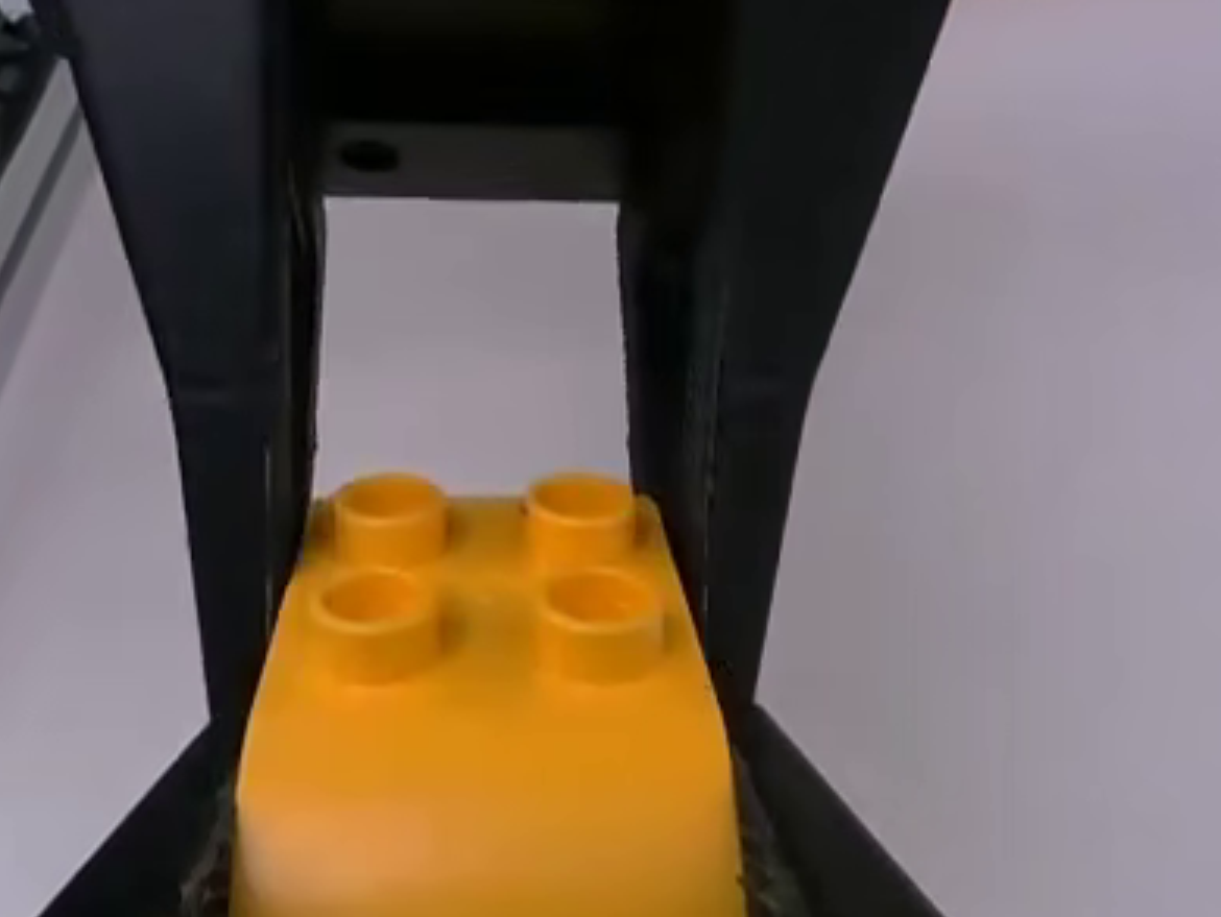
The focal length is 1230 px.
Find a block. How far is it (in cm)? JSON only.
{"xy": [486, 890], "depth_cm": 7.4}
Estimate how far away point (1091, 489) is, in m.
0.293
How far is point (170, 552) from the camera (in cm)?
35.3
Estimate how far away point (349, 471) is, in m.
0.355
